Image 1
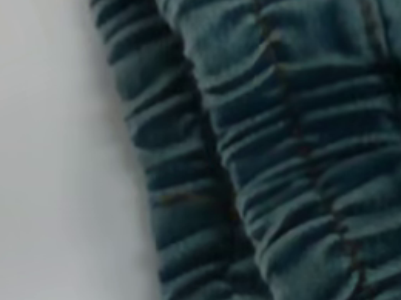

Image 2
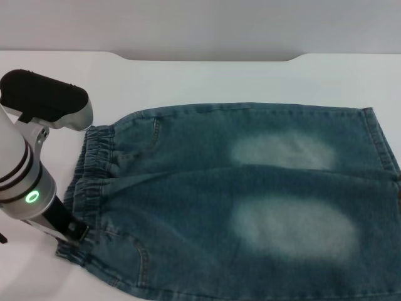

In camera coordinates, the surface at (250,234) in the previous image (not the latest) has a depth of 7.1 inches.
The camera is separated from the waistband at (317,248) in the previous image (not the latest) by 6.8 inches.
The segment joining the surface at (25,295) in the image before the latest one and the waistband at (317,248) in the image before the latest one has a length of 2.4 inches.
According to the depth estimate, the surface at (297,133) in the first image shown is 7.2 inches from the camera.
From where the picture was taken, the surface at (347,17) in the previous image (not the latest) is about 7.4 inches away.
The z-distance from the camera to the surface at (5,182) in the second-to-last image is 7.8 inches.
